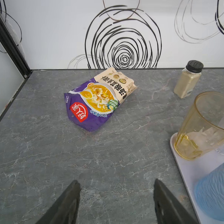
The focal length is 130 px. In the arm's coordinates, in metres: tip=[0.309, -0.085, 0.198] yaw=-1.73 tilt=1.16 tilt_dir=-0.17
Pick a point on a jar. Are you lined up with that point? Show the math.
Jar: at (188, 81)
Going straight down, the gripper lands at: (114, 211)
Offset right in the picture ≈ 0.218 m
Offset up in the picture ≈ 0.285 m
Picture right, in the arm's axes = (cos(yaw), sin(yaw)) = (cos(-1.73), sin(-1.73)) = (-0.159, -0.987)
Picture up, in the arm's axes = (-sin(yaw), cos(yaw)) = (0.987, -0.159)
Move = offset right * picture right + offset up * picture up = 0.218 * (-0.159, -0.987) + 0.285 * (0.987, -0.159) = (0.247, -0.260) m
Target = tip + move = (0.309, -0.085) + (0.247, -0.260) = (0.556, -0.345) m
Length of the move = sqrt(0.247^2 + (-0.260)^2) = 0.359 m
Lined up (within 0.02 m)? 0.359 >= 0.02, so no
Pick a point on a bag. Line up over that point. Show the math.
Bag: at (96, 101)
Going straight down, the gripper lands at: (114, 211)
Offset right in the picture ≈ -0.059 m
Offset up in the picture ≈ 0.263 m
Picture right, in the arm's axes = (cos(yaw), sin(yaw)) = (cos(-1.73), sin(-1.73)) = (-0.159, -0.987)
Picture up, in the arm's axes = (-sin(yaw), cos(yaw)) = (0.987, -0.159)
Move = offset right * picture right + offset up * picture up = -0.059 * (-0.159, -0.987) + 0.263 * (0.987, -0.159) = (0.269, 0.016) m
Target = tip + move = (0.309, -0.085) + (0.269, 0.016) = (0.578, -0.069) m
Length of the move = sqrt(0.269^2 + 0.016^2) = 0.269 m
Lined up before the move (within 0.02 m)? 0.269 >= 0.02, so no
